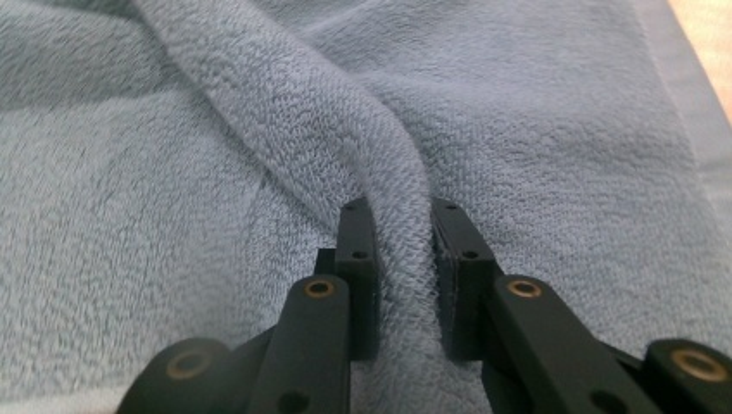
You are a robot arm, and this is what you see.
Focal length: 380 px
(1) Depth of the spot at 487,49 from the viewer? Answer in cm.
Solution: 16.3
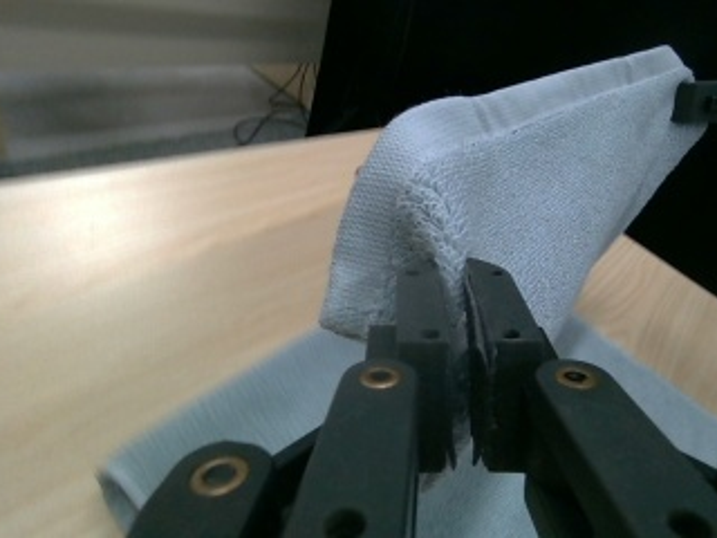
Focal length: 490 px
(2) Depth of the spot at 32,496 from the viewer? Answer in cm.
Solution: 21.4
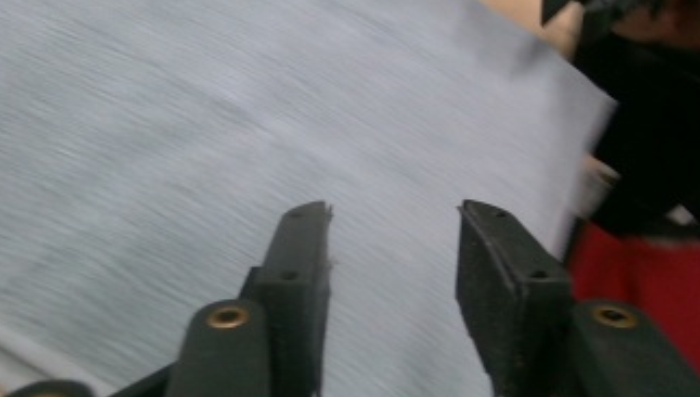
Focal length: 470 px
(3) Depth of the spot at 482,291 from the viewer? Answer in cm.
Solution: 8.7
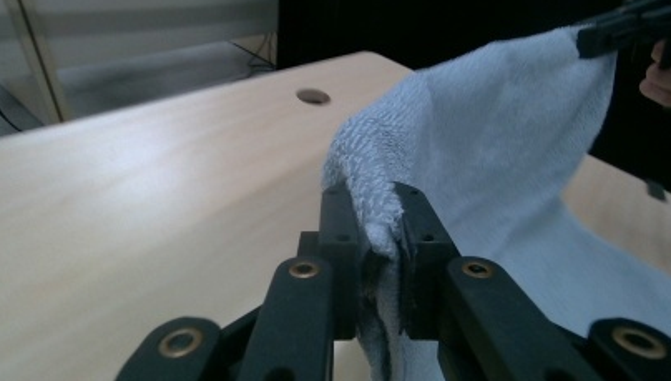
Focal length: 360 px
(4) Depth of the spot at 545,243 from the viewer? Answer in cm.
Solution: 33.7
